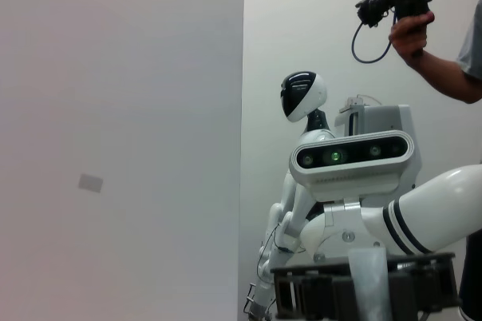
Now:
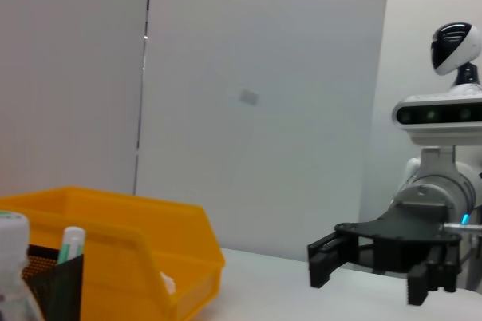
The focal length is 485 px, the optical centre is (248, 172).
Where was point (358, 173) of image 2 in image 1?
[234, 263]
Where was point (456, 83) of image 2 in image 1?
[307, 129]
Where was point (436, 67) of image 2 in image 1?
[287, 115]
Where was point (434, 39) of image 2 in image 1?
[283, 88]
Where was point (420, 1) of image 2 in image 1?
[264, 51]
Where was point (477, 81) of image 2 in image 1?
[326, 127]
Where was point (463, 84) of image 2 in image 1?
[314, 130]
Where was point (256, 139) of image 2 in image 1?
[106, 234]
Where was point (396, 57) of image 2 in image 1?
[248, 104]
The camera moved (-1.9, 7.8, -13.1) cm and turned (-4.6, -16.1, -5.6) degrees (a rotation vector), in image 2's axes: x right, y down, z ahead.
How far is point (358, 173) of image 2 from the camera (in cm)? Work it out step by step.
In image 1: (234, 263)
Lens distortion: small
With the camera's turn undone = (234, 263) rotated by (4.6, 16.1, 5.6) degrees = (365, 230)
Disparity in y = 230 - 173 = 57 px
Pixels from centre = 230 - 172 = 58 px
Depth = (focal length * move down - pixels from centre * move ahead) / disparity = (485 * 7.8 - 58 * (-13.1)) / 57 = (3783 - (-759.8)) / 57 = 4542.8 / 57 = 79.7 cm
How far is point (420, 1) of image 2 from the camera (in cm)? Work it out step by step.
In image 1: (264, 51)
Lens distortion: small
With the camera's turn undone = (264, 51) rotated by (4.6, 16.1, 5.6) degrees = (423, 10)
Disparity in y = 10 - 1 = 9 px, too small to triangulate
Depth by eye ~ 239.1 cm
